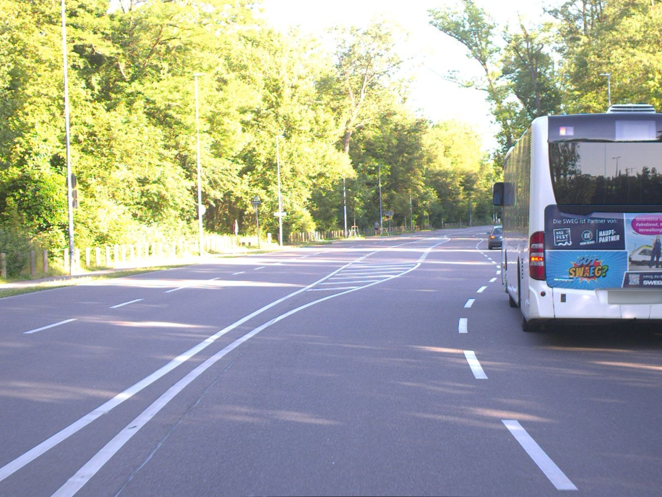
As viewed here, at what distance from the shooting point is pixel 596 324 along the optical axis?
1639 centimetres

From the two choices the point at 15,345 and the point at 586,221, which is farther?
the point at 15,345

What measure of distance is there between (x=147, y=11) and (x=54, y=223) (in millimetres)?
26365

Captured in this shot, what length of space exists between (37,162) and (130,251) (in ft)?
22.4

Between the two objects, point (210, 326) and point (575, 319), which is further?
point (210, 326)

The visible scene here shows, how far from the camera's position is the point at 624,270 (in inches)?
644

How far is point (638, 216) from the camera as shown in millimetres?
16333

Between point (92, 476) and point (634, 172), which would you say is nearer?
point (92, 476)

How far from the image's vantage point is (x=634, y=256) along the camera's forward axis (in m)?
16.4

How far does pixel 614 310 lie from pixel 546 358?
3.22ft

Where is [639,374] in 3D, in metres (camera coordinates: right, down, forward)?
(3.27, 1.32, 14.98)

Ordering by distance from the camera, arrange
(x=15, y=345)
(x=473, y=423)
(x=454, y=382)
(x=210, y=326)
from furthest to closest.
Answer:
(x=210, y=326)
(x=15, y=345)
(x=454, y=382)
(x=473, y=423)

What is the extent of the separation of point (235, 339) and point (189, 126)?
6160 centimetres

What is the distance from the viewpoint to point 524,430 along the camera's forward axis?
10868mm

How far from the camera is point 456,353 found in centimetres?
1735

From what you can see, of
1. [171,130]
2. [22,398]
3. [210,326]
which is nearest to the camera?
[22,398]

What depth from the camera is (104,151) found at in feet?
203

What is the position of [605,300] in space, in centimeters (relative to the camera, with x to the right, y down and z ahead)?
(318, 60, 1639)

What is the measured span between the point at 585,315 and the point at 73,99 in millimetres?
47897

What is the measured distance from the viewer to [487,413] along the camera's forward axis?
1193 centimetres

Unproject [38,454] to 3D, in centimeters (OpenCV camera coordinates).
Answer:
(-198, 139, 965)

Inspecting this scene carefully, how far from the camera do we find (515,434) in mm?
10633

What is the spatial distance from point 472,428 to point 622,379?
13.1 feet
